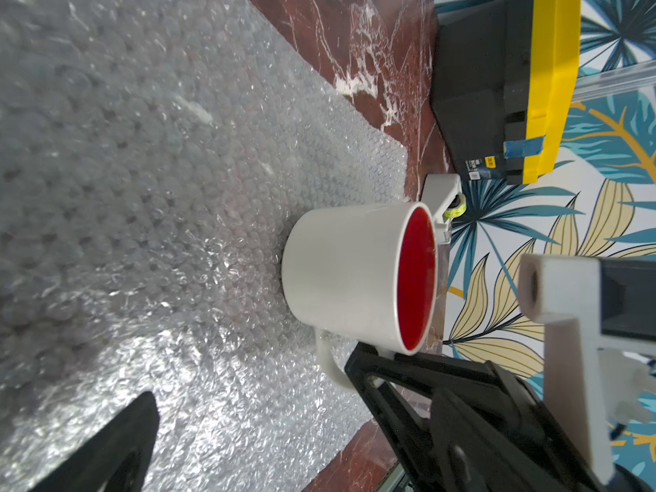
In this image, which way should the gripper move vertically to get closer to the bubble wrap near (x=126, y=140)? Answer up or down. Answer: Up
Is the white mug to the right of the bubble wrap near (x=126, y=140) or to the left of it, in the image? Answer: Right
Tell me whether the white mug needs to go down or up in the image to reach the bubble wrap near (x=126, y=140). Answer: Up
